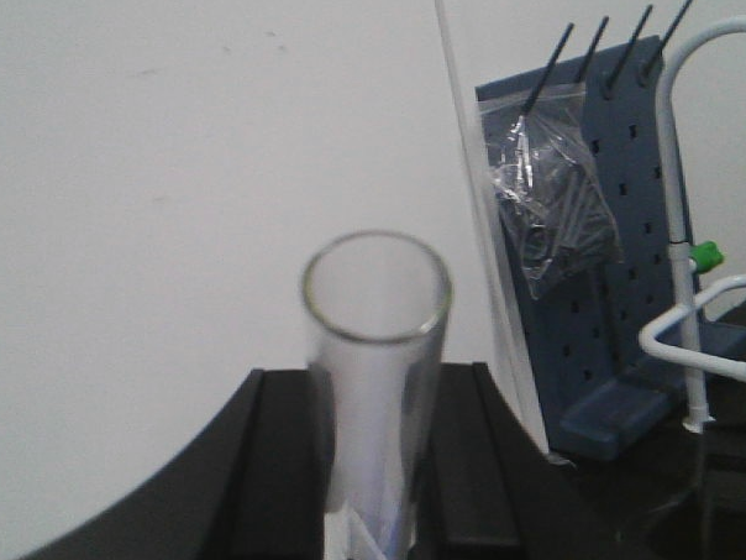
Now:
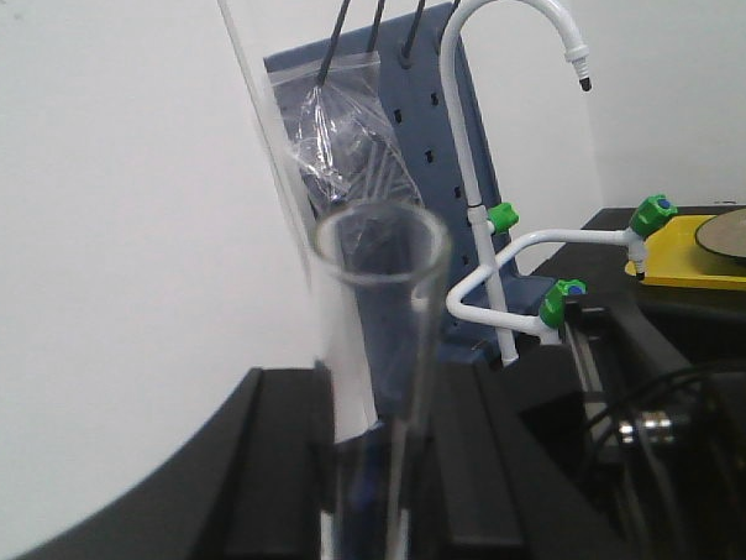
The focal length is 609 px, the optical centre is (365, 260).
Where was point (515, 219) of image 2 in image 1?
[720, 259]
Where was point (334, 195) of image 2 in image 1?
[532, 222]
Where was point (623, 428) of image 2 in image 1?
out of view
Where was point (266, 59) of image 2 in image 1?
[477, 89]
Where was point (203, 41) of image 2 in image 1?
[424, 70]
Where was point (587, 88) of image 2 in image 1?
out of view
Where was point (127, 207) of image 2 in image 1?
[347, 217]
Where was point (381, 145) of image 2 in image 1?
[580, 174]
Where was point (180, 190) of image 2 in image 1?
[391, 206]
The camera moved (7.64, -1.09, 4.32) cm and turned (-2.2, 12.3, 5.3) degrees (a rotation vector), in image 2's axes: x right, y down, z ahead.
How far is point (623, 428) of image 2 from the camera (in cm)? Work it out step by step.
Match in image 1: out of view, so can't triangulate
Depth by eye ≈ 23.3 cm
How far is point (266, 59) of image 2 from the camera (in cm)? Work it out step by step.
Match in image 1: (477, 89)
Lens distortion: small
With the camera's turn undone = (477, 89) rotated by (2.2, -12.3, -5.3) degrees = (328, 62)
Disparity in x = 328 − 266 = 62 px
Pixels from centre = 328 − 365 = -37 px
Depth = (focal length × move right − pixels from centre × move ahead) / disparity = (609 × 7.64 − (-37) × 4.32) / 62 = (4652.76 − (-159.84)) / 62 = 4812.6 / 62 = 77.6 cm
